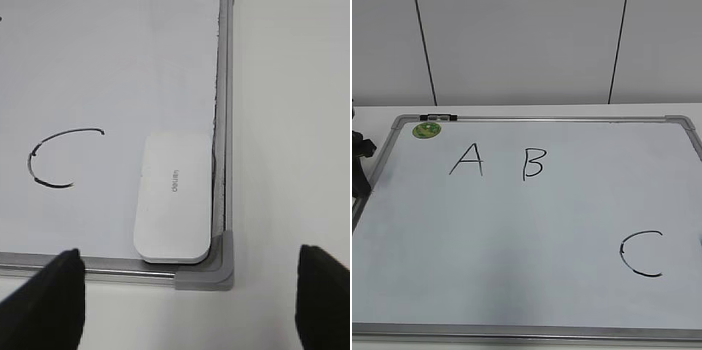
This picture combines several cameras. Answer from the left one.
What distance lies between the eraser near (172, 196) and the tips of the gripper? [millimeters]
around 239 millimetres
